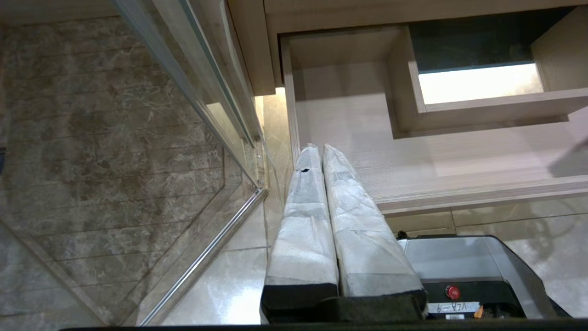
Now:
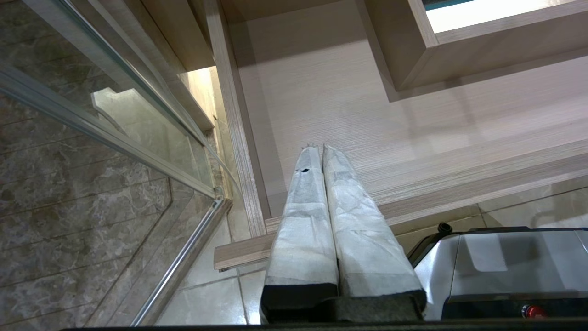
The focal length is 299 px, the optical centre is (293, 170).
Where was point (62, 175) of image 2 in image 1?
[145, 155]
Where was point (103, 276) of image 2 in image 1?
[169, 233]
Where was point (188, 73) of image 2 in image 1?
[255, 97]
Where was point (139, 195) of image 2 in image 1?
[200, 178]
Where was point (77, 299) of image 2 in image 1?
[150, 246]
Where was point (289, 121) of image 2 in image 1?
[324, 143]
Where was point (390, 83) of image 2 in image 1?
[395, 126]
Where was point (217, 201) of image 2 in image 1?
[259, 190]
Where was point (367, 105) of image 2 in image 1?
[377, 139]
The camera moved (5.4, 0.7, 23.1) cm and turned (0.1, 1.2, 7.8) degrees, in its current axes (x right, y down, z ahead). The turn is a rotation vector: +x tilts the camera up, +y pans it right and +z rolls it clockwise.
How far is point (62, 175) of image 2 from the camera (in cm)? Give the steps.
Match in image 1: (145, 155)
Lens distortion: small
Corrected for the turn = (145, 155) rotated by (-0.1, -1.2, -7.8) degrees = (137, 176)
Parallax in x = 137 − 62 = 75 px
Pixels from centre = 137 − 293 = -156 px
Depth = (focal length × move right − pixels from centre × move ahead) / parallax = (299 × 5.4 − (-156) × 23.1) / 75 = (1614.6 − (-3603.6)) / 75 = 5218.2 / 75 = 69.6 cm
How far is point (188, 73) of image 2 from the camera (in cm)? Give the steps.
Match in image 1: (255, 97)
Lens distortion: small
Corrected for the turn = (255, 97) rotated by (-0.1, -1.2, -7.8) degrees = (239, 104)
Parallax in x = 239 − 188 = 51 px
Pixels from centre = 239 − 293 = -54 px
Depth = (focal length × move right − pixels from centre × move ahead) / parallax = (299 × 5.4 − (-54) × 23.1) / 51 = (1614.6 − (-1247.4)) / 51 = 2862 / 51 = 56.1 cm
